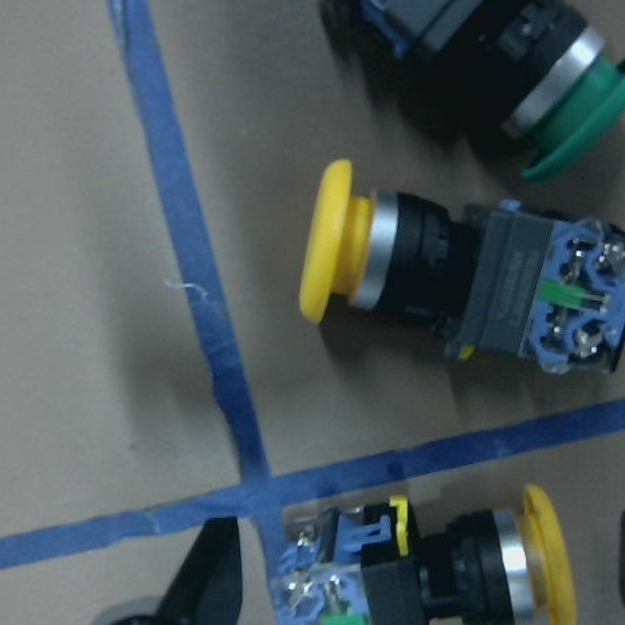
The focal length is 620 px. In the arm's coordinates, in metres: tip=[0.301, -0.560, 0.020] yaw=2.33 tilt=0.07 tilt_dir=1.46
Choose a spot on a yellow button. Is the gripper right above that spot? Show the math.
Yellow button: at (479, 572)
Where the gripper would land: (415, 488)
Gap right in the picture ≈ 0.014 m
Gap up in the picture ≈ -0.009 m
Picture right, in the arm's axes = (cos(yaw), sin(yaw)) = (cos(2.33), sin(2.33)) = (-0.688, 0.725)
Picture up, in the arm's axes = (-sin(yaw), cos(yaw)) = (-0.725, -0.688)
Move = gap right · picture right + gap up · picture up = 0.014 · (-0.688, 0.725) + (-0.009) · (-0.725, -0.688) = (-0.003, 0.016) m
Goal = tip + move = (0.301, -0.560) + (-0.003, 0.016) = (0.298, -0.544) m
Distance to move = √((-0.003)² + 0.016²) = 0.016 m
Lined up (within 0.02 m)? 0.016 < 0.02, so yes
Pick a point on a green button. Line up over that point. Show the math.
Green button: at (533, 61)
Where the gripper would land: (415, 488)
Gap right in the picture ≈ 0.023 m
Gap up in the picture ≈ 0.112 m
Picture right, in the arm's axes = (cos(yaw), sin(yaw)) = (cos(2.33), sin(2.33)) = (-0.688, 0.725)
Picture up, in the arm's axes = (-sin(yaw), cos(yaw)) = (-0.725, -0.688)
Move = gap right · picture right + gap up · picture up = 0.023 · (-0.688, 0.725) + 0.112 · (-0.725, -0.688) = (-0.097, -0.060) m
Goal = tip + move = (0.301, -0.560) + (-0.097, -0.060) = (0.204, -0.620) m
Distance to move = √((-0.097)² + (-0.060)²) = 0.114 m
Lined up to begin with (within 0.02 m)? 0.114 ≥ 0.02, so no
